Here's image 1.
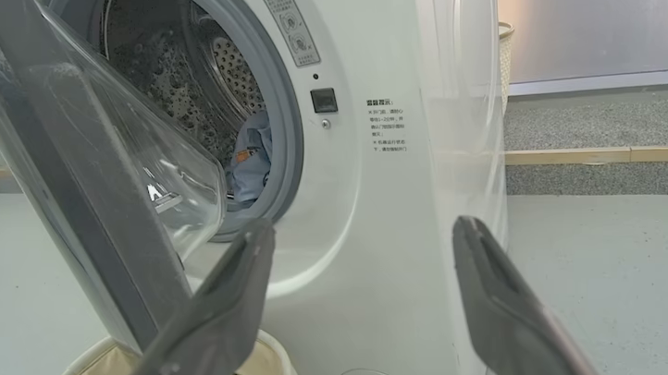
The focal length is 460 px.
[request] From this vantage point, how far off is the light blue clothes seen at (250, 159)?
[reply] About 23.4 inches
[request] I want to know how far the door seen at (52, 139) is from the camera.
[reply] About 8.7 inches
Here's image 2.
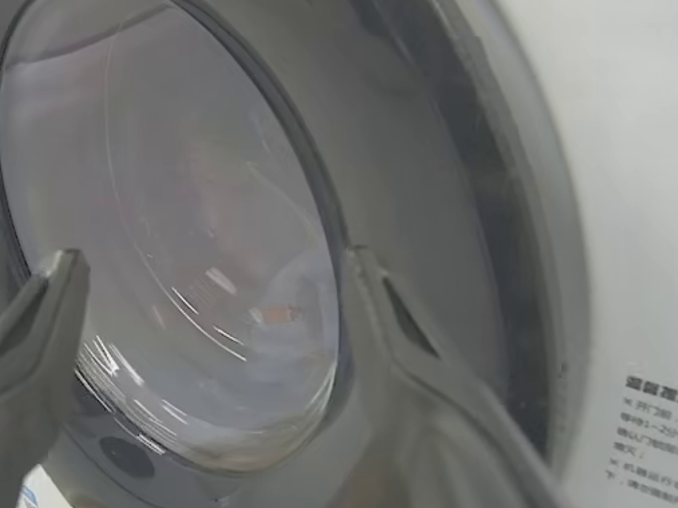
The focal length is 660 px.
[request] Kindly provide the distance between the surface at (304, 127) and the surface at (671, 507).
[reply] About 7.6 inches
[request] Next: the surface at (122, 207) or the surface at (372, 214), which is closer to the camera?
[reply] The surface at (372, 214)
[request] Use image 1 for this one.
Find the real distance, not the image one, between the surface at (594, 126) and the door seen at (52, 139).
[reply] About 43.9 inches
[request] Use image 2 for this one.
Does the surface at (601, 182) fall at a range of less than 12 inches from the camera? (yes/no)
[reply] Yes
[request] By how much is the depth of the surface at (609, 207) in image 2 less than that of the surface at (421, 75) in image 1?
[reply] 4.4 inches
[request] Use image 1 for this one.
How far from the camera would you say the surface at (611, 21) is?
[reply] About 43.2 inches
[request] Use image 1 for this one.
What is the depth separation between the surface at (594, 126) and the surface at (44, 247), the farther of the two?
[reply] About 16.4 inches
